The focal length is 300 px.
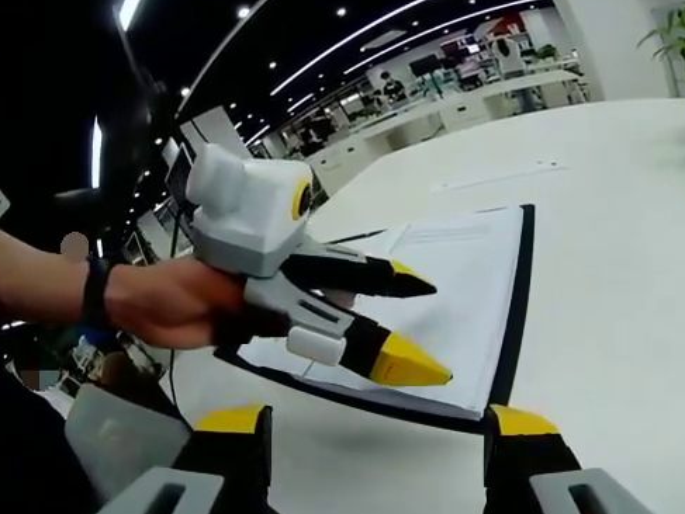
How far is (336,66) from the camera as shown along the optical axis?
5.11 meters

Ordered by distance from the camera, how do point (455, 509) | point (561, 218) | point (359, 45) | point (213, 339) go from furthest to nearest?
point (359, 45) → point (561, 218) → point (213, 339) → point (455, 509)

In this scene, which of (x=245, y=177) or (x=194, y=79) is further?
(x=194, y=79)

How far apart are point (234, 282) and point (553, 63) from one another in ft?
17.69

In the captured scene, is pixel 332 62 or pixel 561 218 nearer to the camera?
pixel 561 218

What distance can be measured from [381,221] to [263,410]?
1.701ft

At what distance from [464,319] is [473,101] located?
2.31 metres

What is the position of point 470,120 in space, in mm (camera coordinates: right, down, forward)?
(980, -1116, 2033)

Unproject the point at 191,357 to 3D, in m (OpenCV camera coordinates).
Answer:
(-0.318, 0.200, 0.539)

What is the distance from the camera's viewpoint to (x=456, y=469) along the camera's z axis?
14.7cm

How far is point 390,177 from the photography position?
2.801ft

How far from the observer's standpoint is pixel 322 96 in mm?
5339

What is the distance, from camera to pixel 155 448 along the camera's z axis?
28.1 centimetres

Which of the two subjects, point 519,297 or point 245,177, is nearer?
point 245,177

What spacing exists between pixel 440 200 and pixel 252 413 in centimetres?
51.1

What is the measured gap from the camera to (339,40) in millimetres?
4437

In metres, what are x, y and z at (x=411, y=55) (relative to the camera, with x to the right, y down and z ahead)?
(1.258, -4.124, 4.902)

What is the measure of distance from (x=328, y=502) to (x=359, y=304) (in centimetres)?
23.3

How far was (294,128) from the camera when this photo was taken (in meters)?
5.47

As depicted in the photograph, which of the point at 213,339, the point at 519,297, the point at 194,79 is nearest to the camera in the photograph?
the point at 213,339

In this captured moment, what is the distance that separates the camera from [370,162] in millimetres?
2710

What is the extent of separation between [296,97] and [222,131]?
67.00 inches

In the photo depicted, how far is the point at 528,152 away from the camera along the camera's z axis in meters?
0.52
